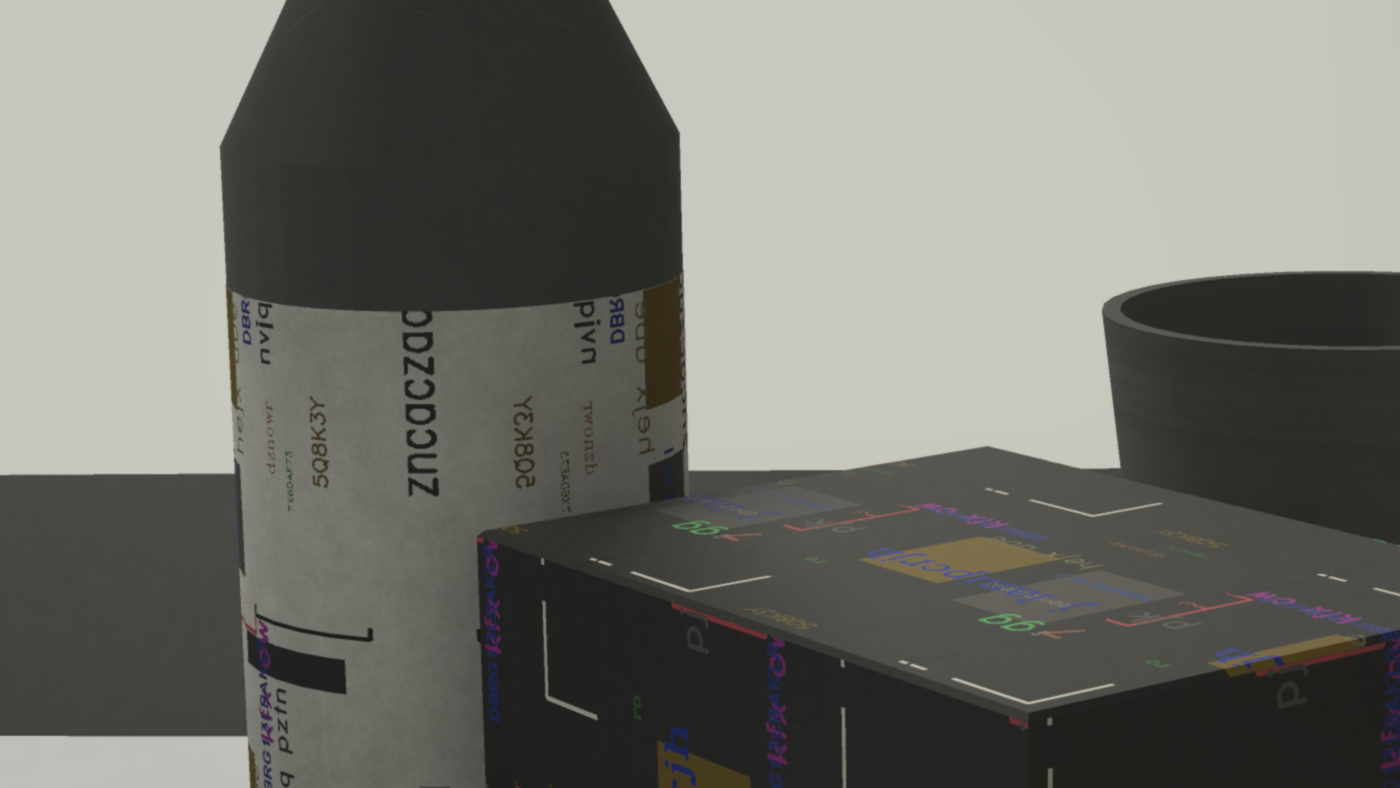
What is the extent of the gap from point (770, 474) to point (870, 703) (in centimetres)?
463.2

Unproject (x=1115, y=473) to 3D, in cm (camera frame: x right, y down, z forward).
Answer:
(59.2, 11.3, 497.8)

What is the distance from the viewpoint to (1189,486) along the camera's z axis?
1.822 ft

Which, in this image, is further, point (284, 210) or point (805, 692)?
point (284, 210)

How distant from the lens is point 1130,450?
569 millimetres

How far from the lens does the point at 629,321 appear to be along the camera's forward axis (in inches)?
19.44

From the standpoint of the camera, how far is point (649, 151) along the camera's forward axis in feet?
1.623

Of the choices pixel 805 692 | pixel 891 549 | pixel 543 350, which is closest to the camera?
pixel 805 692

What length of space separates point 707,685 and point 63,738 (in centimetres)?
32.4

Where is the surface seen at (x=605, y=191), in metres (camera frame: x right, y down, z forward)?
(-0.013, -0.028, 0.488)

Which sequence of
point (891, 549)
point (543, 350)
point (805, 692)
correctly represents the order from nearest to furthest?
point (805, 692) < point (891, 549) < point (543, 350)

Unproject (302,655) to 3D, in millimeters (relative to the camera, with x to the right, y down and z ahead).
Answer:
(-57, 37, 499)

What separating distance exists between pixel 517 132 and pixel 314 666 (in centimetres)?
8.2

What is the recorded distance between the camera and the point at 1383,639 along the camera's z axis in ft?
1.316

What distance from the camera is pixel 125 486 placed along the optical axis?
5.046 metres

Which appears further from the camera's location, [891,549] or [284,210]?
[284,210]

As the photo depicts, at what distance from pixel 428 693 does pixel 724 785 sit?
0.081m

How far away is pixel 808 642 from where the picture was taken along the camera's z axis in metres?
0.405

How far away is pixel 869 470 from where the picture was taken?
19.56 inches

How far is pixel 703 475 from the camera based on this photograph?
5029 mm

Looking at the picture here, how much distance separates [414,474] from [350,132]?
48 millimetres

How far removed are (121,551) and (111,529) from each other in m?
0.139

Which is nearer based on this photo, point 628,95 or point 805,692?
point 805,692
